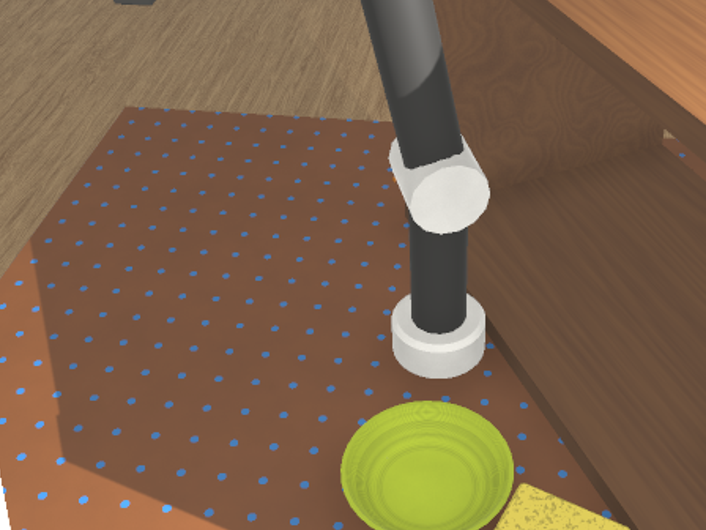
Q: Which is closer to the camera if you compare point (374, 87) and point (536, 366)?
A: point (536, 366)
Q: Estimate the camera's range to the bowl at (427, 472). Answer in centimetres.
A: 63.7
Q: Guess how far point (374, 423) is from the lens. Answer in centimetres.
A: 64.8
Q: Depth of point (604, 109) from the viewer in centimetres?
A: 83.8
